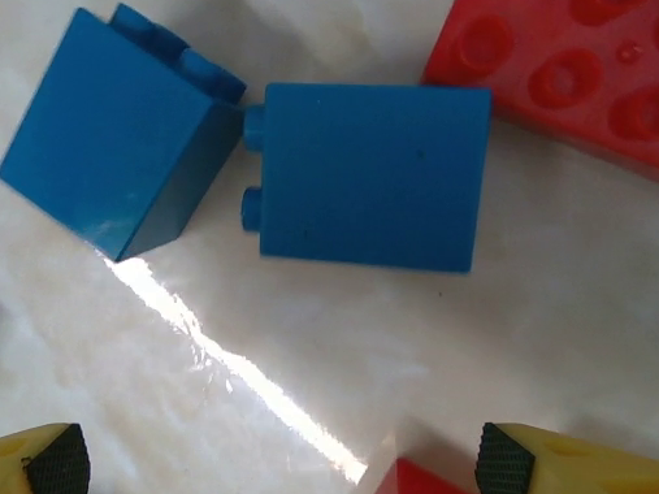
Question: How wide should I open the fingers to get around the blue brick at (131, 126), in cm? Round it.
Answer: Probably around 4 cm.

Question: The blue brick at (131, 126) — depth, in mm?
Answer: Close to 96 mm.

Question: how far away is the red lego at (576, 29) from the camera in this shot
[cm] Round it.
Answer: Estimated at 9 cm.

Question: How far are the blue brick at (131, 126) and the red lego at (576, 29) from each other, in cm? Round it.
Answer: Straight line: 8 cm.

